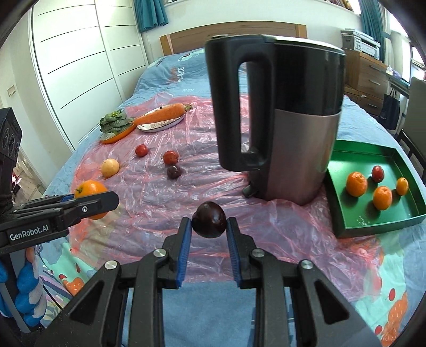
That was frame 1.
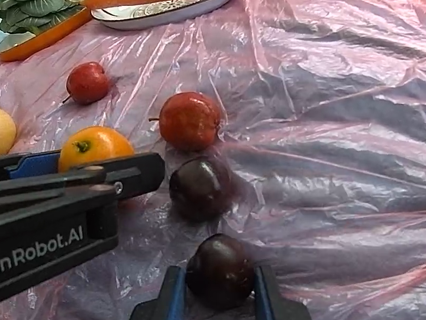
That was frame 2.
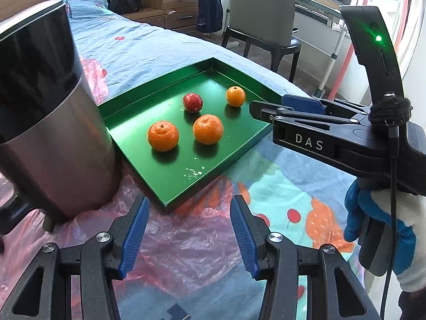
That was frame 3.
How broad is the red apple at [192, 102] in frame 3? Best guess: 0.034 m.
